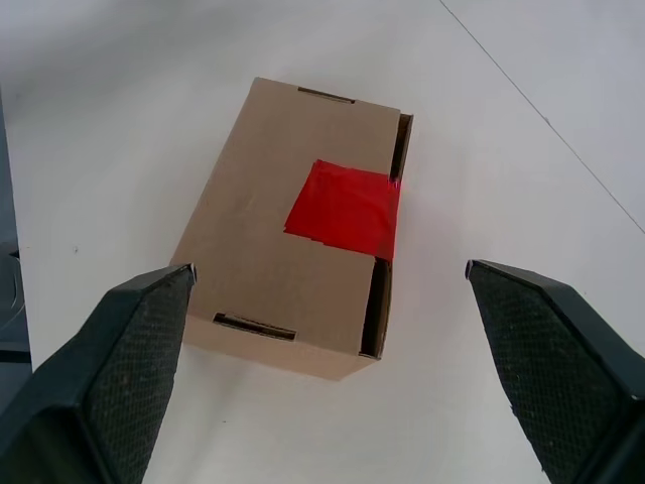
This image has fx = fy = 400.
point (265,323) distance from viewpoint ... 14.2 centimeters
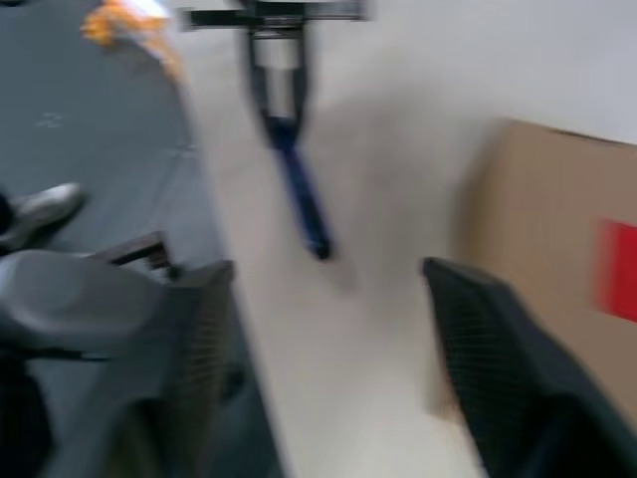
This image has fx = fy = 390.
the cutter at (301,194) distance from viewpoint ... 22.2 centimeters
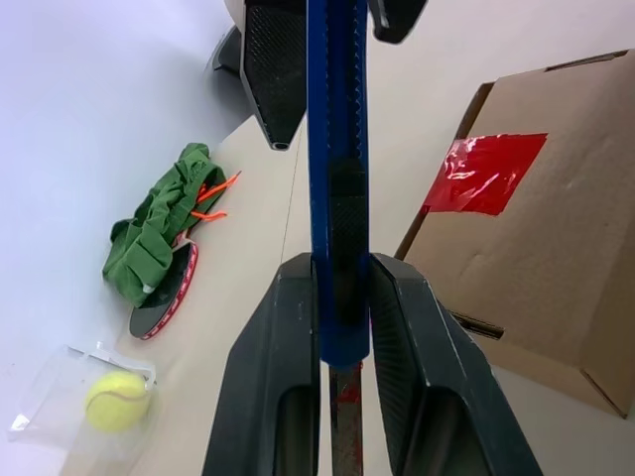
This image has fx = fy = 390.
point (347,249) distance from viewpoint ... 9.1 centimeters
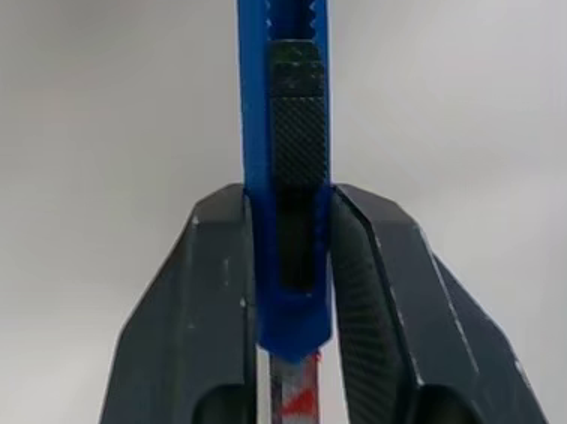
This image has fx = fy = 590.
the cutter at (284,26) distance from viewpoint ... 9.1 centimeters
